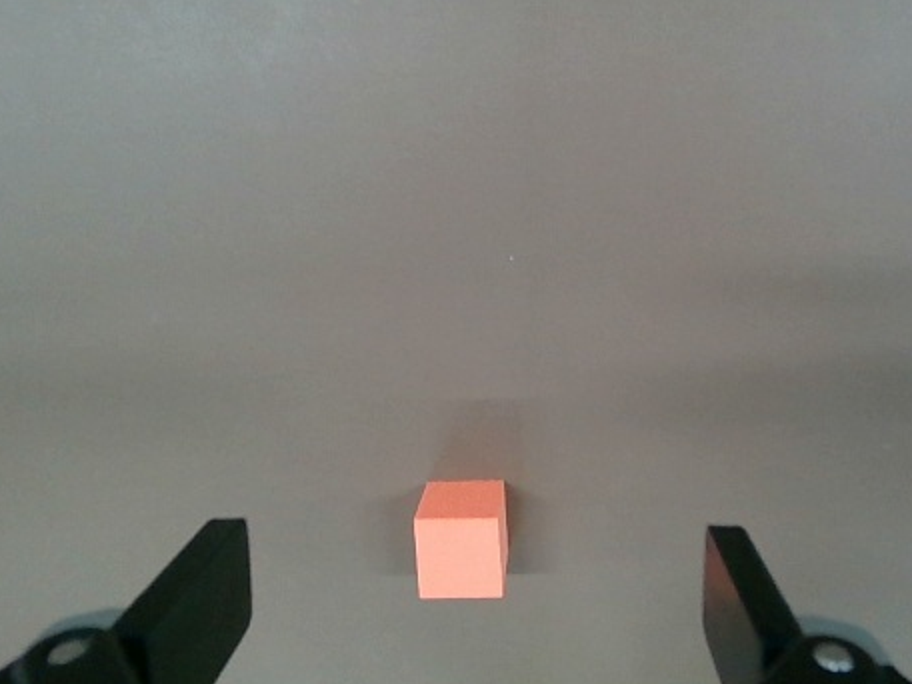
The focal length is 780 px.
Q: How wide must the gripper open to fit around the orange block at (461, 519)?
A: Roughly 66 millimetres.
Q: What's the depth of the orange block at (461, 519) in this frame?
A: 553 millimetres, roughly.
